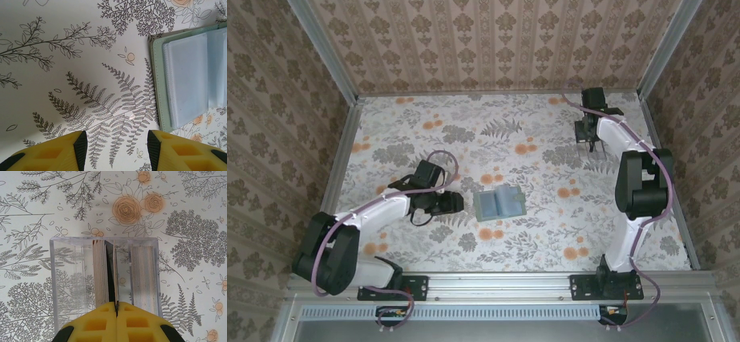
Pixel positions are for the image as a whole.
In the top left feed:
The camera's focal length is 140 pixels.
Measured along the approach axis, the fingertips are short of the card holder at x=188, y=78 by 6.6 centimeters.
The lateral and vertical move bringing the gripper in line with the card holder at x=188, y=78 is 7.6 centimeters right and 1.5 centimeters up.
